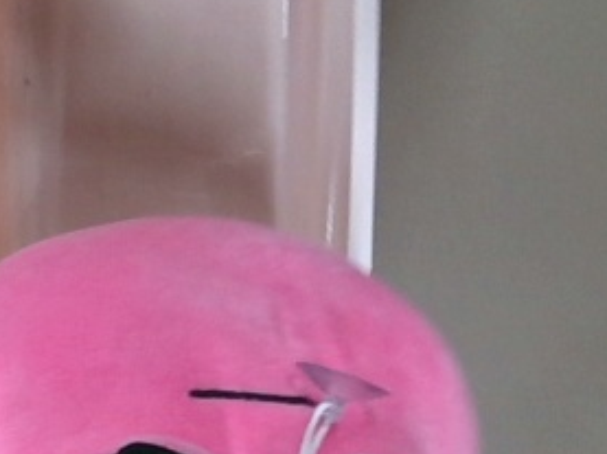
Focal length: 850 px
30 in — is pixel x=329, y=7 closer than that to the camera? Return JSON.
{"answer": true}

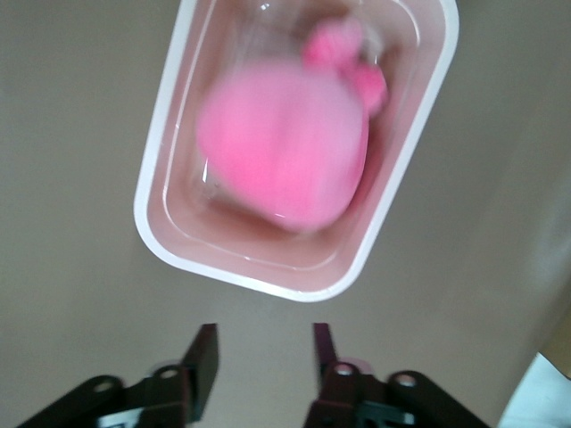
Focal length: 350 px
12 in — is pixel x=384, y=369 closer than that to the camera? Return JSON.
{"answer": false}

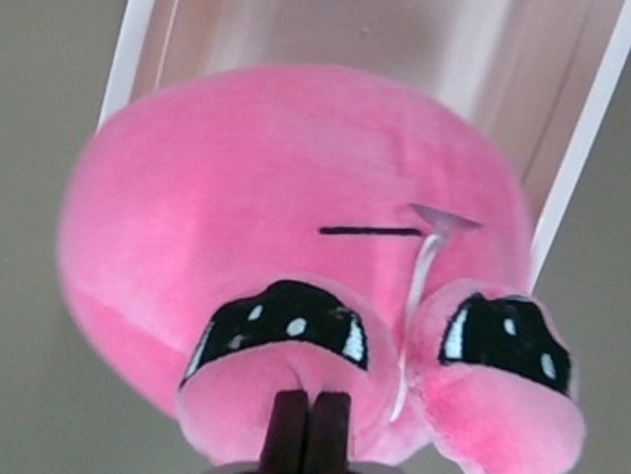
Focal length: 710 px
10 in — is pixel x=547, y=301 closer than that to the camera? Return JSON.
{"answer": false}

